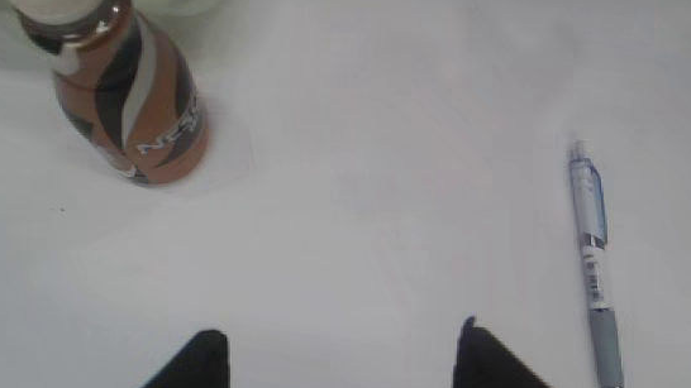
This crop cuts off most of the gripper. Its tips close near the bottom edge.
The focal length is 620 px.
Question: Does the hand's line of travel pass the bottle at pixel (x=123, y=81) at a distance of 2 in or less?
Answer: no

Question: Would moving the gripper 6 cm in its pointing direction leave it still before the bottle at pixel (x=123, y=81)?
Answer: yes

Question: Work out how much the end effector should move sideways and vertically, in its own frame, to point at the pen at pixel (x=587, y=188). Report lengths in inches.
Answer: 5.5 in right; 1.6 in down

